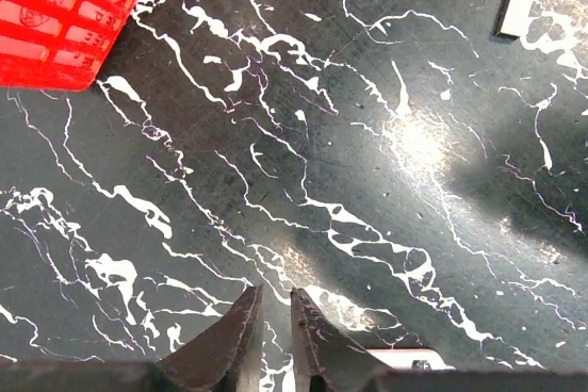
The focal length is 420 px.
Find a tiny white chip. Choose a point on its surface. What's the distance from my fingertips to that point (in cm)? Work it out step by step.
Where the fingertips would meet: pixel (275, 298), depth: about 14.9 cm
Tiny white chip: pixel (511, 25), depth: about 24.2 cm
Forward = object depth - fingertip depth = 24.2 - 14.9 = 9.3 cm
Right of the fingertips: about 13.8 cm
Down from the fingertips: about -14.9 cm
Distance = sqrt(forward^2 + right^2 + down^2) = sqrt(9.3^2 + 13.8^2 + (-14.9)^2) = 22.3 cm
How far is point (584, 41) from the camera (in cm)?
24.1
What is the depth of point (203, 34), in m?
0.27
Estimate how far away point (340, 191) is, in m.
0.27
